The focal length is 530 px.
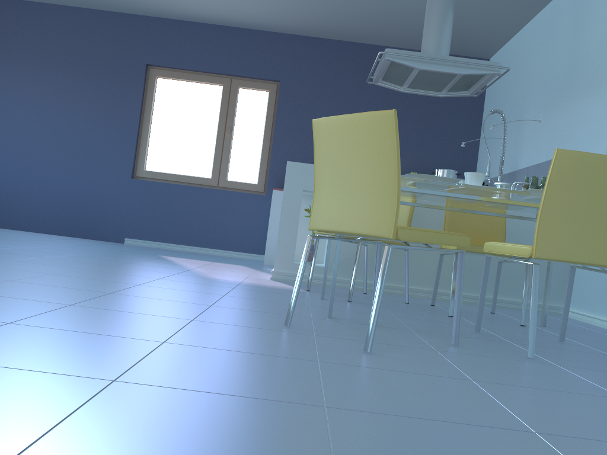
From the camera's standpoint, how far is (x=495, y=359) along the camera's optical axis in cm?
163

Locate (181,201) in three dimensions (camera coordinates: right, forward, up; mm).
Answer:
(-1322, 5705, 286)

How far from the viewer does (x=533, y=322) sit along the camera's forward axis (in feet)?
5.70

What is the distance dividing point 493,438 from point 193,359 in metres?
0.64

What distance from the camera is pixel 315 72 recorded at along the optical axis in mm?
5742

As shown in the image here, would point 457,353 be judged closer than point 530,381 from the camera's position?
No

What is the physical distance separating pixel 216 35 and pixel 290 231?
321 centimetres

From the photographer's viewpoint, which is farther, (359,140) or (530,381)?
(359,140)

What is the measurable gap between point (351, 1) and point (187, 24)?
1.95 metres

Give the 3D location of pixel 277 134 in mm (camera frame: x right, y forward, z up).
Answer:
(-281, 5724, 1017)

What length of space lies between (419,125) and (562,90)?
1.92 metres

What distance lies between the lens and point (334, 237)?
72.6 inches

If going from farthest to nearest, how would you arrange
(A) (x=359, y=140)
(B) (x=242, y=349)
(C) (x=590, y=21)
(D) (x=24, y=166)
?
(D) (x=24, y=166) > (C) (x=590, y=21) > (A) (x=359, y=140) > (B) (x=242, y=349)

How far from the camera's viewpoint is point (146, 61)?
18.8ft

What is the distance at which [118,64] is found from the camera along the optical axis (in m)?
5.73

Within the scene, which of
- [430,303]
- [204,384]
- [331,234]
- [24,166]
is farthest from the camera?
[24,166]

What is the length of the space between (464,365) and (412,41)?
472cm

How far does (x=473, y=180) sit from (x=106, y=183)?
4.48 m

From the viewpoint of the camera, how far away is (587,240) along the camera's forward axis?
1.76m

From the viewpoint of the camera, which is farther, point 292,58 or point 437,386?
point 292,58

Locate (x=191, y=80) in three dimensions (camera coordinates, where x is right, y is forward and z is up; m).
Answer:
(-1.23, 5.78, 1.61)

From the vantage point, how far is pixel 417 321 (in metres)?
2.29

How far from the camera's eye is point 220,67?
5.73 metres
